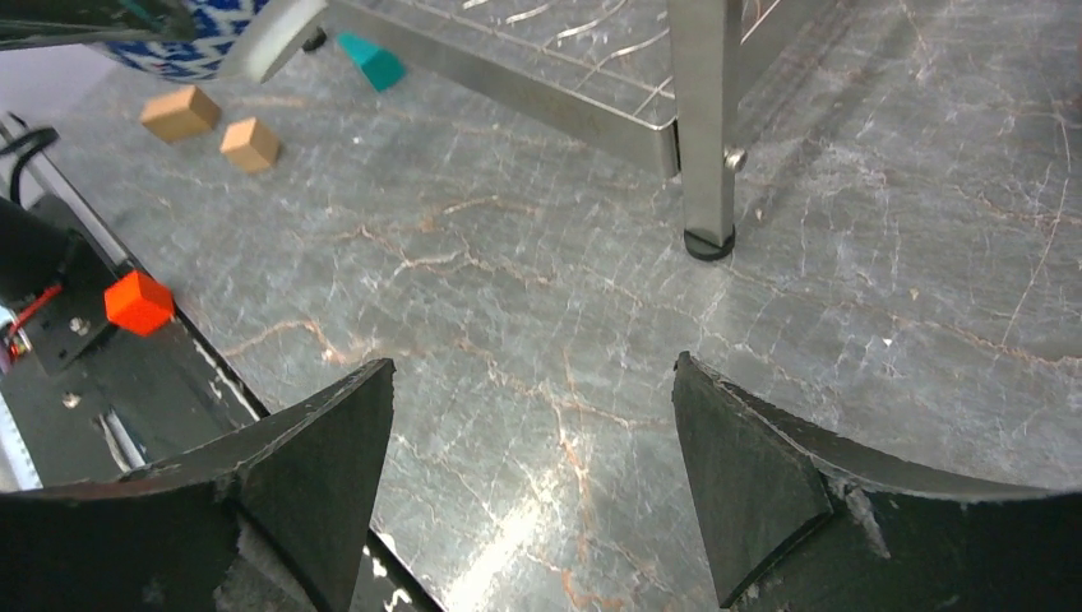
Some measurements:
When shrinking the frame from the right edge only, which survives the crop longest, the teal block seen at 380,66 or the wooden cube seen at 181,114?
The wooden cube.
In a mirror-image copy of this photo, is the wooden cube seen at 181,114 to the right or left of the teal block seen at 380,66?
Right.
